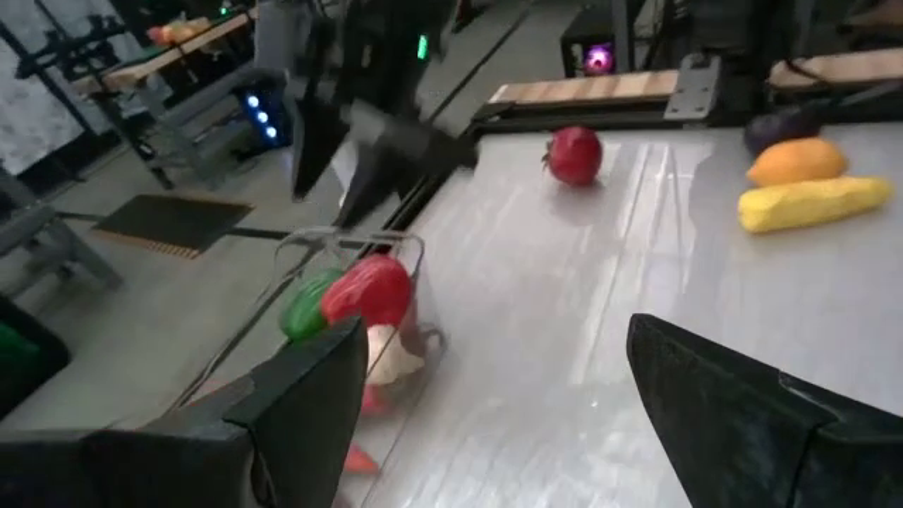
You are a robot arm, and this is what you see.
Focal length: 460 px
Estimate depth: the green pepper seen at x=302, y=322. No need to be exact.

Approx. 41 centimetres.

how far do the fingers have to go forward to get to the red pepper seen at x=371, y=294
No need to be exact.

Approx. 25 centimetres.

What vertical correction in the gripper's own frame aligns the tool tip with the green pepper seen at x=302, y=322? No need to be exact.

14 centimetres down.

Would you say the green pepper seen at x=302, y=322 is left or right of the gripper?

Left.

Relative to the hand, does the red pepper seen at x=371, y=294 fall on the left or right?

Left.

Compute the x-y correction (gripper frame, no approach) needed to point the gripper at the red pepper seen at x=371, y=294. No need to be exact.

8 centimetres left / 10 centimetres down.

